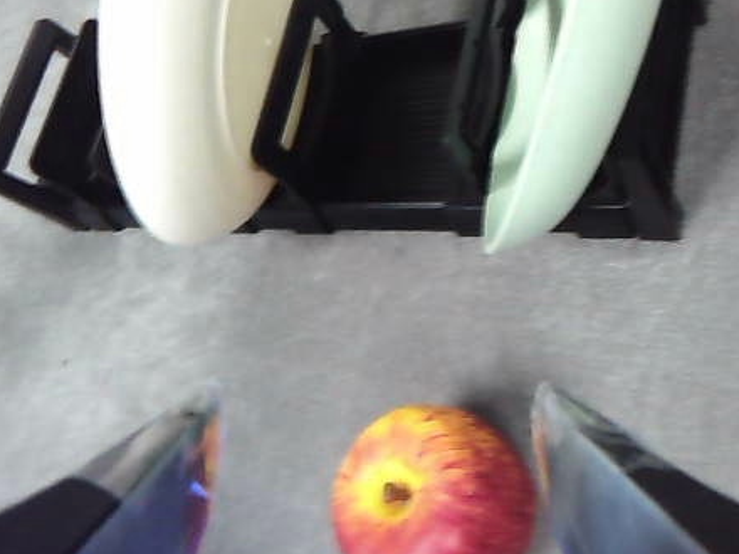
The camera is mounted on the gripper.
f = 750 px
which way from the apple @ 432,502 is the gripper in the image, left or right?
left

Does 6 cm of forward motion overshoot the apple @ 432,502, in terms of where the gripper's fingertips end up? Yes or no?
no

